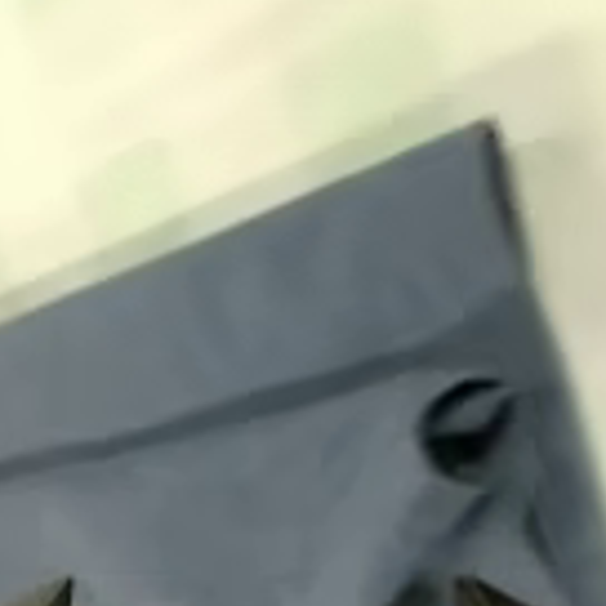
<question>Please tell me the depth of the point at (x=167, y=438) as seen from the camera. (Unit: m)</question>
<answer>The depth is 0.29m.</answer>
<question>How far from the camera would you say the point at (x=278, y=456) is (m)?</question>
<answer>The point at (x=278, y=456) sits about 0.27m away.</answer>
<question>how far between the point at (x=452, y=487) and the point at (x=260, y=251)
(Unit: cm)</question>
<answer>It's about 7cm.</answer>
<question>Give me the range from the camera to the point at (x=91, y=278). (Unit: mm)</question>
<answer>294mm.</answer>
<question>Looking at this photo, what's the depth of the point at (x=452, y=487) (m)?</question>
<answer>Maybe 0.23m.</answer>
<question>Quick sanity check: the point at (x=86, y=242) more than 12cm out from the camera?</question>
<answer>yes</answer>
